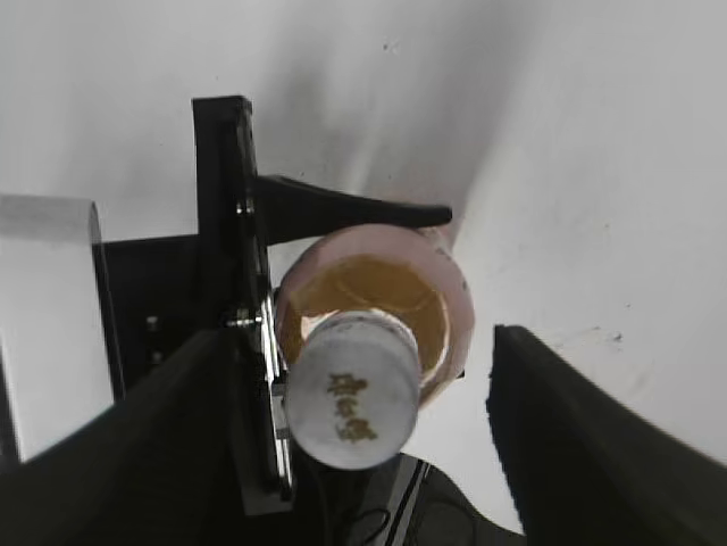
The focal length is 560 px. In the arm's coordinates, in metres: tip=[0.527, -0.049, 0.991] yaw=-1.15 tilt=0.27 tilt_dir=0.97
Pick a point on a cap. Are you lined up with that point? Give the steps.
Cap: at (352, 404)
Spot straight below the gripper: (360, 369)
Error right in the image ≈ -0.001 m
Error up in the image ≈ -0.004 m
Image right, in the arm's axes = (cos(yaw), sin(yaw)) = (cos(-1.15), sin(-1.15)) = (0.408, -0.913)
Image up, in the arm's axes = (-sin(yaw), cos(yaw)) = (0.913, 0.408)
Move = error right · image right + error up · image up = -0.001 · (0.408, -0.913) + (-0.004) · (0.913, 0.408) = (-0.004, -0.001) m
Goal = tip + move = (0.527, -0.049) + (-0.004, -0.001) = (0.523, -0.050) m
Distance to move = √((-0.004)² + (-0.001)²) = 0.004 m
Lined up (within 0.02 m)? 0.004 < 0.02, so yes
